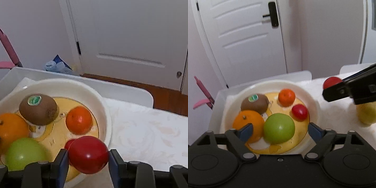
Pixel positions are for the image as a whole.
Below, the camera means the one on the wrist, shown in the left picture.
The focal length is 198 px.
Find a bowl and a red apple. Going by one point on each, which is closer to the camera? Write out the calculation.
Bowl: at (107, 113), depth ≈ 25.9 cm
Red apple: at (88, 158), depth ≈ 12.9 cm
Comparison: 12.9 < 25.9
Answer: red apple
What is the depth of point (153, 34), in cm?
105.5
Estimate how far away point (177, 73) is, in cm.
118.3
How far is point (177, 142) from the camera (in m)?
0.246
